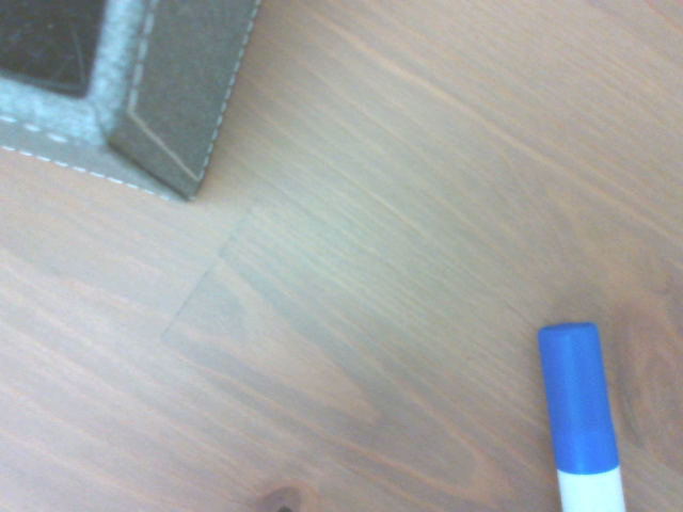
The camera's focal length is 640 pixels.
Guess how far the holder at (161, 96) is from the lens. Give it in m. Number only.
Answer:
0.110
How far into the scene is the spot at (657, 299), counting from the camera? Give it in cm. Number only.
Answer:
17.3
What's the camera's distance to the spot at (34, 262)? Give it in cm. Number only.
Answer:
16.2
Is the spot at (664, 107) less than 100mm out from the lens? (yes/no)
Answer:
No.
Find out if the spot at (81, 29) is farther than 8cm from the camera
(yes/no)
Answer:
Yes.
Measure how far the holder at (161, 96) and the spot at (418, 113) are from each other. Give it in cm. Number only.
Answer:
7.8
